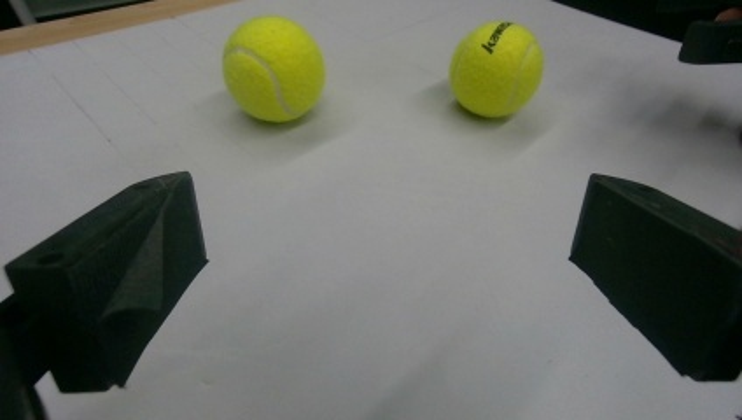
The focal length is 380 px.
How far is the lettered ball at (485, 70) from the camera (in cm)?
26.2
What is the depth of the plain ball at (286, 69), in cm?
24.1
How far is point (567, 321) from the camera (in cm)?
18.6
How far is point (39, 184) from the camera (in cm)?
21.5
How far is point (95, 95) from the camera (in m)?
0.28
